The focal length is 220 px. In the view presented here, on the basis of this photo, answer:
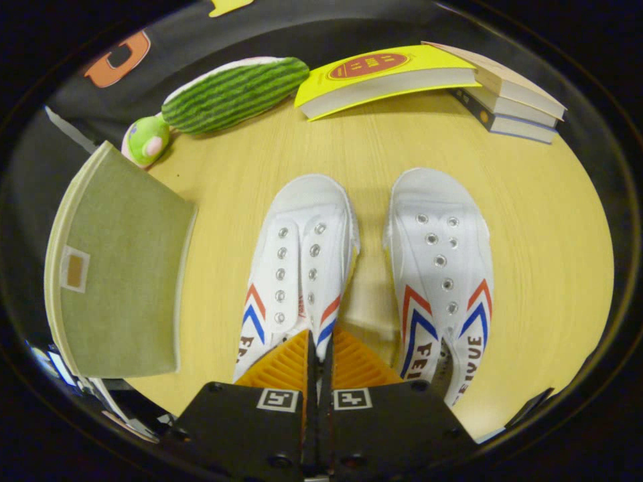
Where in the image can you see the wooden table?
(541, 254)

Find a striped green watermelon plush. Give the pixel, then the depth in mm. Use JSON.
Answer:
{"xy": [236, 94], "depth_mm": 238}

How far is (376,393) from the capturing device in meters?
0.06

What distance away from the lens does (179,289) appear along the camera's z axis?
0.22 m

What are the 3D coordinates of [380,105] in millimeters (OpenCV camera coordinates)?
(94, -248, 267)

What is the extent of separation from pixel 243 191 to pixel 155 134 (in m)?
0.35

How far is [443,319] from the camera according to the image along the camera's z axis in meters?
0.11

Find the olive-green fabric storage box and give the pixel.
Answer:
(119,274)

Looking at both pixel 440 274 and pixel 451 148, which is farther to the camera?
pixel 451 148

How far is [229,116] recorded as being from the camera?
0.28 m

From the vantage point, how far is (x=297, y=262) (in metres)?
0.15

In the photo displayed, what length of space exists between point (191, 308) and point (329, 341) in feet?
0.57

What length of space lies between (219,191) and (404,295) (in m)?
0.26

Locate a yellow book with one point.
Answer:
(380, 77)

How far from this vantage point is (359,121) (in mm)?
258

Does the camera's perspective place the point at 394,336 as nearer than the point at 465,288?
No

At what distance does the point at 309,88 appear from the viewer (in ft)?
0.82

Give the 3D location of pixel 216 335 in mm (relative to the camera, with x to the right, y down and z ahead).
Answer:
(-109, 112, 183)

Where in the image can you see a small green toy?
[146,140]

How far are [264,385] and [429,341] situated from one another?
10.1cm

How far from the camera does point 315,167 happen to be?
0.778 ft

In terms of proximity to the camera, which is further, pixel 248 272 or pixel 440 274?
pixel 248 272
